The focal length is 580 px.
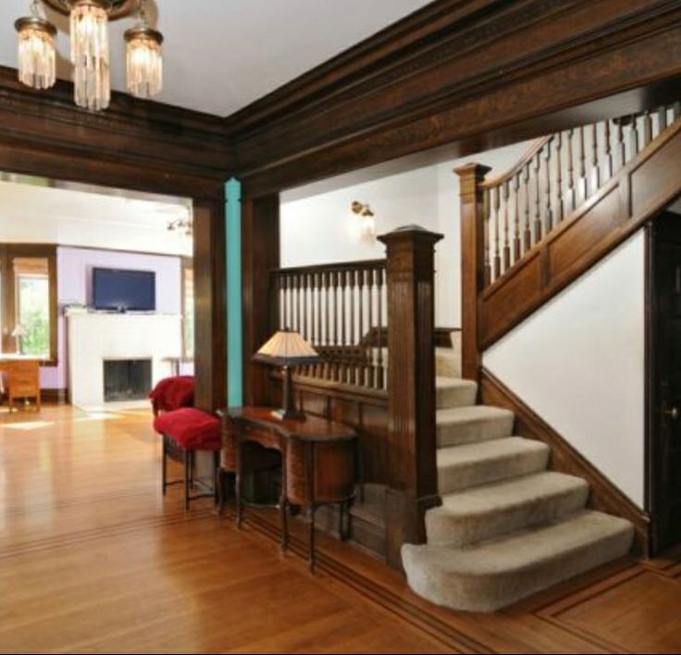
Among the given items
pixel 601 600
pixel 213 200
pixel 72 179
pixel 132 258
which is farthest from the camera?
pixel 132 258

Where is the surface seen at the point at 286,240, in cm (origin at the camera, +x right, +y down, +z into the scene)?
(-75, -121, 803)

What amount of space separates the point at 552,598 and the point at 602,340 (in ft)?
5.55

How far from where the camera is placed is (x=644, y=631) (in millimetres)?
2627

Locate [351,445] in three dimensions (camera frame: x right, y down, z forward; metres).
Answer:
(0.06, 0.69, 3.38)

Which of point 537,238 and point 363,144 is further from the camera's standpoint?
point 537,238

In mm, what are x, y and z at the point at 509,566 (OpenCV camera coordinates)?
(852, 1207, 2920)

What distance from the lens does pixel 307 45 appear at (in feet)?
10.2

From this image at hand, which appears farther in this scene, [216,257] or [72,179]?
[216,257]

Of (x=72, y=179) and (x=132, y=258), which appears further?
(x=132, y=258)

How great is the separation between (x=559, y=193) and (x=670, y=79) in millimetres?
2142

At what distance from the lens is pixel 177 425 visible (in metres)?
4.33

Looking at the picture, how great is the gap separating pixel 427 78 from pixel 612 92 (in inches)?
39.2

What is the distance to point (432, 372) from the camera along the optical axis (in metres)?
3.24

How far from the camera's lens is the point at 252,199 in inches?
175

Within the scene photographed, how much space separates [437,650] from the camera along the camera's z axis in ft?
8.04

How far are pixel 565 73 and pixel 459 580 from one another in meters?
2.37

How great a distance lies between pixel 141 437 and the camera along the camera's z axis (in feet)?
23.2

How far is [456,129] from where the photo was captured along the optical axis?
2.90m

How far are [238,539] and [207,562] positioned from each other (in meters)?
0.37

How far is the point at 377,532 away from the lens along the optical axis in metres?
3.44

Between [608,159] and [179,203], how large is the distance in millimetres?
3178

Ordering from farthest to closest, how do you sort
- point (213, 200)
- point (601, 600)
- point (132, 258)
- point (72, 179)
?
1. point (132, 258)
2. point (213, 200)
3. point (72, 179)
4. point (601, 600)
